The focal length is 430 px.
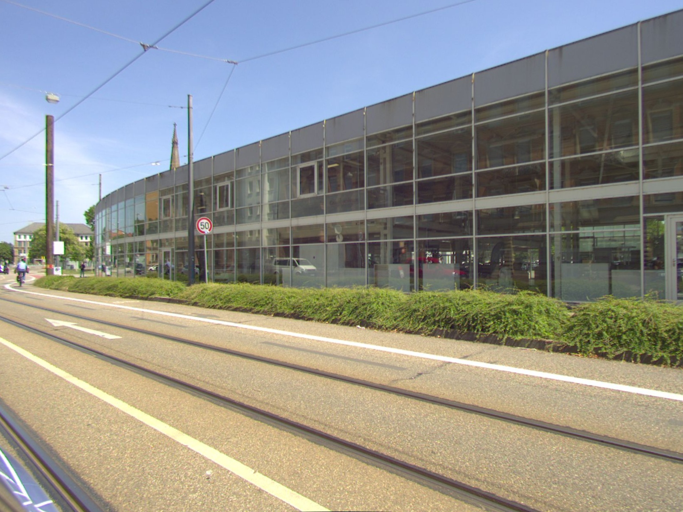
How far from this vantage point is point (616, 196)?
10.7 metres

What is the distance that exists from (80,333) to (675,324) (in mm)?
10953

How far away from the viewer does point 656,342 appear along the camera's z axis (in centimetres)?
614

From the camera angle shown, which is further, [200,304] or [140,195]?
[140,195]

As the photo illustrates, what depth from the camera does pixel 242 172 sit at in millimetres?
21798

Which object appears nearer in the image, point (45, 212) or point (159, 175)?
point (159, 175)

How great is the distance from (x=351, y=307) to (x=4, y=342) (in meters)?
7.02

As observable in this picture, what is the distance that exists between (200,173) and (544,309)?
2097cm

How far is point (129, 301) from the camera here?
18.2 meters

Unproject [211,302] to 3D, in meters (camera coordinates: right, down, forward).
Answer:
(-4.28, 1.49, 14.04)

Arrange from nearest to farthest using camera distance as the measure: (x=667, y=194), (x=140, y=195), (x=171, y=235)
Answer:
(x=667, y=194)
(x=171, y=235)
(x=140, y=195)

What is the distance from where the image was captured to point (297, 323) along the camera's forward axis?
1059 centimetres

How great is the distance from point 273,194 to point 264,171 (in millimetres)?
1413

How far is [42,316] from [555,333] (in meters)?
13.4

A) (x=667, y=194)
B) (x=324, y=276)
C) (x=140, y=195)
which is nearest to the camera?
(x=667, y=194)

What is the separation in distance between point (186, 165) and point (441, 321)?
66.7 ft

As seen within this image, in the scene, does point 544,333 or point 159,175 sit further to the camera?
point 159,175

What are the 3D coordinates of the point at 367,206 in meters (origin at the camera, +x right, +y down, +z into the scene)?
(0.99, -1.83, 16.13)

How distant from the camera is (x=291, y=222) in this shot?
1891 centimetres

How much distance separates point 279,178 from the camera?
19.8m

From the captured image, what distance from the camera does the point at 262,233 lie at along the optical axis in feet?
67.1

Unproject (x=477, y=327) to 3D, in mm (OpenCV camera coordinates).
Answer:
(2562, 1317, 7991)

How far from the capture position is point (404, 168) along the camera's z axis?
66.9 feet
